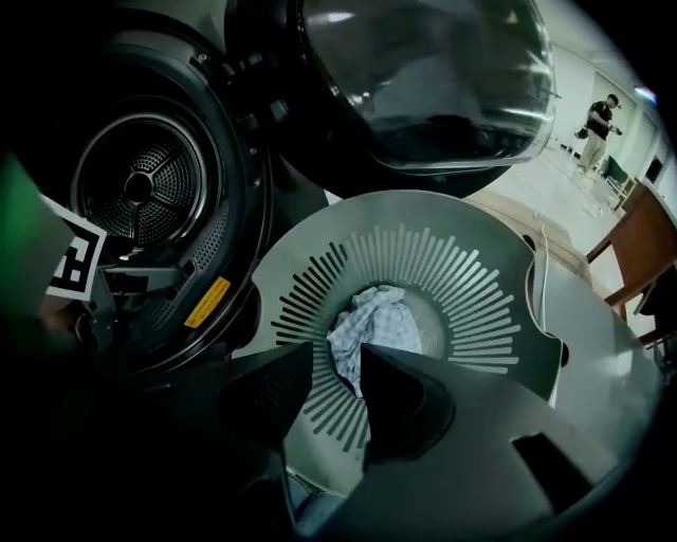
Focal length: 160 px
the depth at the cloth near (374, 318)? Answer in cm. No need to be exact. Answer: 29 centimetres, roughly.
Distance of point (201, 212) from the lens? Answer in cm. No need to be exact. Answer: The depth is 19 centimetres.
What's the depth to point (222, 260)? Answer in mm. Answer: I'd say 208 millimetres.
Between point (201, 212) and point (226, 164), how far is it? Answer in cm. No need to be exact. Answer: About 9 centimetres apart.
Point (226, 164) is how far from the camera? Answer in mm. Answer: Point (226, 164) sits about 160 millimetres away.
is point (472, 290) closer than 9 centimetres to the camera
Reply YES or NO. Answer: NO
